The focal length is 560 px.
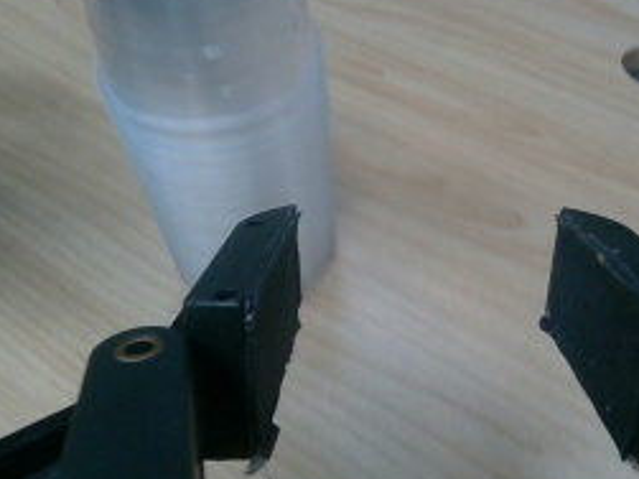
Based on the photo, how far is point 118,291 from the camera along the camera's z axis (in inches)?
9.49

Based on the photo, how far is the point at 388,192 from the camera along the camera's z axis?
0.269 metres

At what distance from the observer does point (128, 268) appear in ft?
0.814

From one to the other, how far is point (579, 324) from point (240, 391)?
0.056 m

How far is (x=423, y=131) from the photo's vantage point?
29.5cm

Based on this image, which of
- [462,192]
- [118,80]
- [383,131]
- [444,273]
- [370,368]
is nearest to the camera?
[118,80]

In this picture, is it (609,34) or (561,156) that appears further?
(609,34)

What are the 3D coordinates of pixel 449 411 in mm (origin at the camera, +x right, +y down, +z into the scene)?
(48, 63, 200)

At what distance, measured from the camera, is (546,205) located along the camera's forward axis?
0.849 ft

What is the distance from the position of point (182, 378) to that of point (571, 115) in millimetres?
294

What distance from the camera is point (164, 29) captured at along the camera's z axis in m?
0.139

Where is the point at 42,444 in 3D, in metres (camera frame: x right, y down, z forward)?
(-0.033, 0.024, 0.069)

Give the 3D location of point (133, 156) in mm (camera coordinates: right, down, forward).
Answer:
(-58, -26, 180)

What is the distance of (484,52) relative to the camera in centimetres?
33.9

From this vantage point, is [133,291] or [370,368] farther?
[133,291]

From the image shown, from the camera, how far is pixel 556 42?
0.343m

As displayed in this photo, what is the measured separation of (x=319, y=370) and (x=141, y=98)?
0.384 feet

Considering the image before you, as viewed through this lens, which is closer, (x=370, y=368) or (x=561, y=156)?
(x=370, y=368)

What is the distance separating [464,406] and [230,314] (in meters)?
0.153

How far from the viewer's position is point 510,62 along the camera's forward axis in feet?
1.089

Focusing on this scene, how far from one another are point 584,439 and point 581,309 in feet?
0.426

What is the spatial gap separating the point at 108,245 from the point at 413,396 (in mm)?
150

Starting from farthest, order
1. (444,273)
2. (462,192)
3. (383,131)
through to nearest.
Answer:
(383,131) → (462,192) → (444,273)
